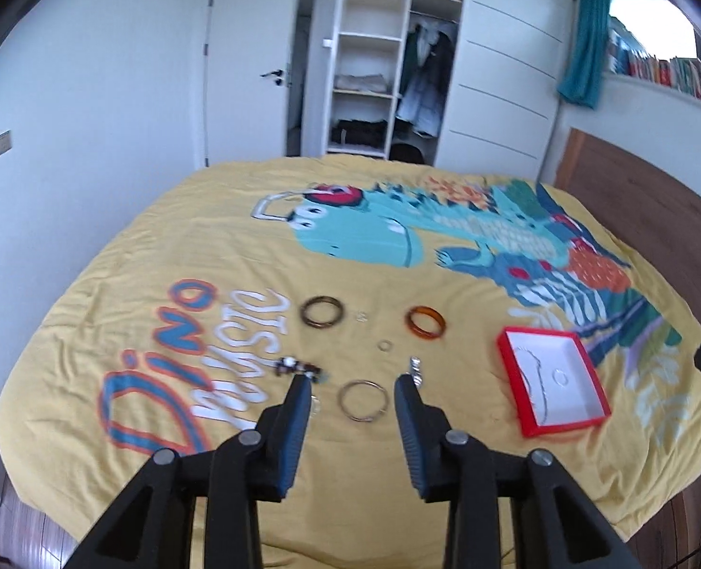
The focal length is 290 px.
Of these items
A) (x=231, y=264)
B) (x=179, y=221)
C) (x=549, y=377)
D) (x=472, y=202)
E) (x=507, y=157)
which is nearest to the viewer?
(x=549, y=377)

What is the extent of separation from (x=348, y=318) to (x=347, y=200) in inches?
19.55

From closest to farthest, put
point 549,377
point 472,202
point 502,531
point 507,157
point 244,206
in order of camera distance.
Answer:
1. point 502,531
2. point 549,377
3. point 244,206
4. point 472,202
5. point 507,157

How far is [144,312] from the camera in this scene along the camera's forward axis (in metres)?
0.46

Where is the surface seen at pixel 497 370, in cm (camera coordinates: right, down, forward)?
(25.2, 14.4, 44.0)

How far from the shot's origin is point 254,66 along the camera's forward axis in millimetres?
1487

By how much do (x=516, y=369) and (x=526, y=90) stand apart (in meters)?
1.74

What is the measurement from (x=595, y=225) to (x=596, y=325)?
1.993 feet

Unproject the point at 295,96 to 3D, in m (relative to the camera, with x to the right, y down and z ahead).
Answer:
(-0.373, -1.303, 1.693)

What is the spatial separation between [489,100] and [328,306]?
160.5 centimetres

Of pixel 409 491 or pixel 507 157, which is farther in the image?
pixel 507 157

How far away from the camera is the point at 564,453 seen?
0.31m

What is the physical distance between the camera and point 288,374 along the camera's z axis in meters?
0.41

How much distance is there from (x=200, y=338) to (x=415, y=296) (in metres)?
0.40

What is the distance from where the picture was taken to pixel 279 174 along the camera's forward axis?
107.9cm

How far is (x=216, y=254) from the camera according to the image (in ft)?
2.01

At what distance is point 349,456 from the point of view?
0.31m

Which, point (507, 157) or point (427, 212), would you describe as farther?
point (507, 157)

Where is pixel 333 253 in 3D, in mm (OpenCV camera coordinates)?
(-39, -69, 657)

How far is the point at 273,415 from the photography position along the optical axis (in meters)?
0.09

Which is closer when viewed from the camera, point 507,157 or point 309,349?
point 309,349

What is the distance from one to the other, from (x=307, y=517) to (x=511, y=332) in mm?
454

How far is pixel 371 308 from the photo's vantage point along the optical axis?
0.54 meters
